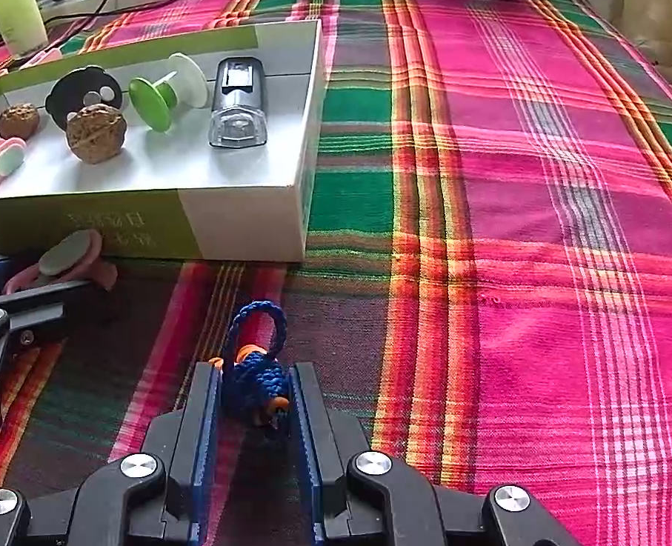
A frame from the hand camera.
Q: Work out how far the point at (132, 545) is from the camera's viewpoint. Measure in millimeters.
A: 59 millimeters.
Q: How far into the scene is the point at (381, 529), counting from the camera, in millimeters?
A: 69 millimeters.
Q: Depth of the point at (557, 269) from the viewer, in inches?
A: 6.1 inches.
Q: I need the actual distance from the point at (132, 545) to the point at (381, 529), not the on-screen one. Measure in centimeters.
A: 4.2 centimeters.
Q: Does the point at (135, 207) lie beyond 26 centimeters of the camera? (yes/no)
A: No.
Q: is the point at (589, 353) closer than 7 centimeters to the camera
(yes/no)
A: No.
